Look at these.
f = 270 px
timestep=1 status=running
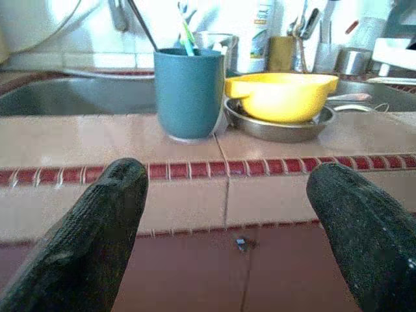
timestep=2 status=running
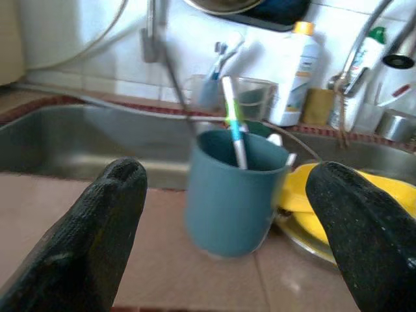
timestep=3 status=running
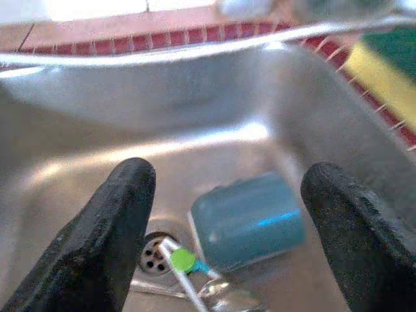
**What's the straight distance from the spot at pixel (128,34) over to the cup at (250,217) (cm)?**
21.1

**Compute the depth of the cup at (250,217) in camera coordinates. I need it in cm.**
21.7

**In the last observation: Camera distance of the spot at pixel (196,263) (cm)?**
26.7

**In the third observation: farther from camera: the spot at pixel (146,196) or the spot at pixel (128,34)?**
spot at pixel (128,34)

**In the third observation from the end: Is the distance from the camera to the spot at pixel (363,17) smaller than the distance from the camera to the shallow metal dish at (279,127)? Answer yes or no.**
no

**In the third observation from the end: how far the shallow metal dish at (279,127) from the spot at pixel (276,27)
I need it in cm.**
54.9

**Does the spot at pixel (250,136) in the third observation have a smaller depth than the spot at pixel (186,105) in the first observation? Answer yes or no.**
no

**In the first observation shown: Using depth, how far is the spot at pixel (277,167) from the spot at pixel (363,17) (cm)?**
72.9

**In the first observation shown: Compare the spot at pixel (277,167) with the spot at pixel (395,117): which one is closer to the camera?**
spot at pixel (277,167)

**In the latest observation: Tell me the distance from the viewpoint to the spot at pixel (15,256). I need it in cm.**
26.7

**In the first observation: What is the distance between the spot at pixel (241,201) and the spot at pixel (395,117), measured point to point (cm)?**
31.3

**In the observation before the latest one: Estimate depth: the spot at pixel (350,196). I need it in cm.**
7.7

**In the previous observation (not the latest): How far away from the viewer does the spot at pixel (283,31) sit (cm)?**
60.4

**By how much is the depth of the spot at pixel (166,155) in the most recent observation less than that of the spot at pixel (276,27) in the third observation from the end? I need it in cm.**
38.3

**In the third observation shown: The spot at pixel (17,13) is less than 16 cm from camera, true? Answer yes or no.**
no

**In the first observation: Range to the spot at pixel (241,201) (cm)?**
27.1

